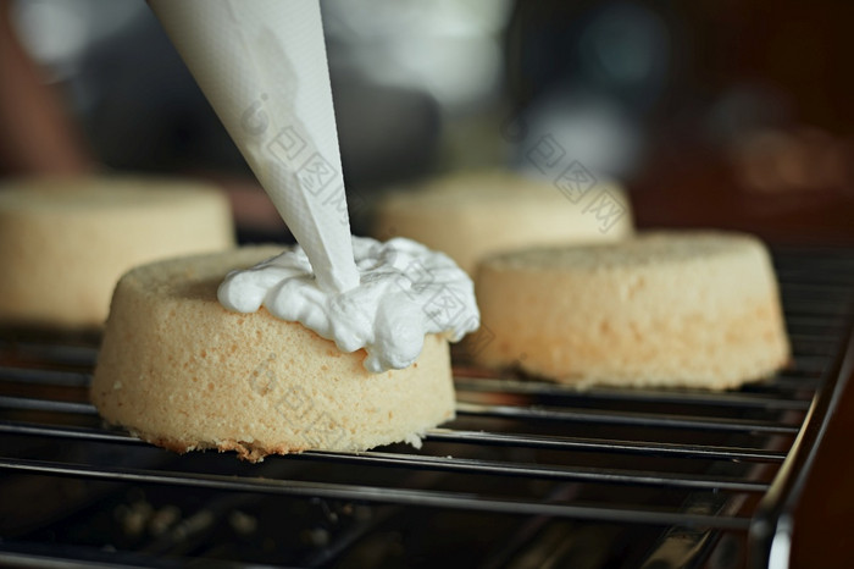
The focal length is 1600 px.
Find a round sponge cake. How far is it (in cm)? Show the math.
Pixel: (249, 371)
Edge pixels: (105, 340), (449, 418)
Span in the image = √((449 - 105)² + (418 - 340)²) = 353 px
True span ≈ 10.2 cm
Depth = focal length × true span / span in the image = 1600 × 10.2 / 353 = 46.2 cm
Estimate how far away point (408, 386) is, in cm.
46.7
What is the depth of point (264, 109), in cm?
41.9
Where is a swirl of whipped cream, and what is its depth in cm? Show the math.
Pixel: (371, 305)
Edge pixels: (220, 288), (476, 308)
Span in the image = √((476 - 220)² + (308 - 288)²) = 257 px
True span ≈ 7.2 cm
Depth = focal length × true span / span in the image = 1600 × 7.2 / 257 = 44.8 cm
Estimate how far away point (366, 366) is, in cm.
45.2
